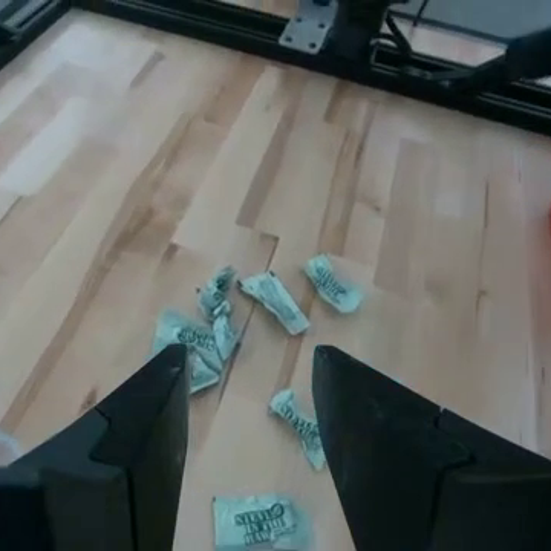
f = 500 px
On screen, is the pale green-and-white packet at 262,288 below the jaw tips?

no

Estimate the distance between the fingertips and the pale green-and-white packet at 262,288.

approximately 0.295 m

